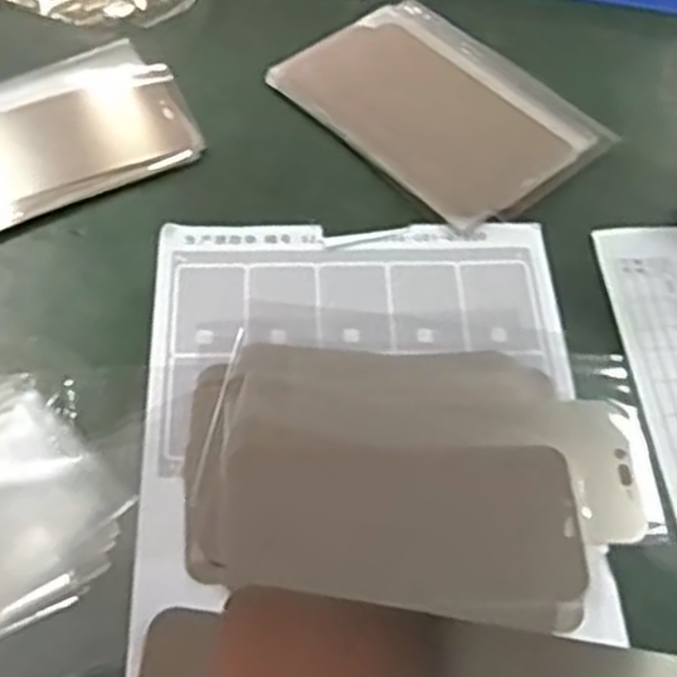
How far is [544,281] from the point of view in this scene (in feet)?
1.61

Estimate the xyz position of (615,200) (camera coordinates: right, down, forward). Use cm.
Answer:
(15.3, -7.6, 52.6)

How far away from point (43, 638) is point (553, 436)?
251mm

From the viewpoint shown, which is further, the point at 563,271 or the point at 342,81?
the point at 342,81

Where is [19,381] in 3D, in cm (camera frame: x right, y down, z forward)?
(-15.7, 2.2, 43.3)

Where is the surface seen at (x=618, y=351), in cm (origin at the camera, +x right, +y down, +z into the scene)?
(13.9, 0.7, 46.9)

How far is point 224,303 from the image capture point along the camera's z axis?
47.6cm

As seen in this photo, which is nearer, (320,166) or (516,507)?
(516,507)

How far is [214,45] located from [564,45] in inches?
8.74

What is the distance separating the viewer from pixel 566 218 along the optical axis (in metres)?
0.52

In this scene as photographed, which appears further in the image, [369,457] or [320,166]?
[320,166]

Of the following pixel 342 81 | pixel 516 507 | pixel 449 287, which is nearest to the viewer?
pixel 516 507

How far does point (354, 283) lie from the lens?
48.6cm

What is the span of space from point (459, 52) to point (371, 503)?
1.026 ft

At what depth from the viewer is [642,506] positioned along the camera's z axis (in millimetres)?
422

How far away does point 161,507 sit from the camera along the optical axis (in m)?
0.41

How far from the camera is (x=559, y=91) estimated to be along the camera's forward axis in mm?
573

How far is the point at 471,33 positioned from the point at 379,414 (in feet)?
0.94

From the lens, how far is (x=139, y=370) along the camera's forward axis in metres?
0.45

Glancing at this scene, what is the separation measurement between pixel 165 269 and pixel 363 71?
7.54 inches

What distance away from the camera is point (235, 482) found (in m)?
0.42

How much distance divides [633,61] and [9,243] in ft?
1.29

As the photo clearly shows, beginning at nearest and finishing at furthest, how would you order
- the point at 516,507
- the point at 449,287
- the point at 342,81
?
the point at 516,507 → the point at 449,287 → the point at 342,81
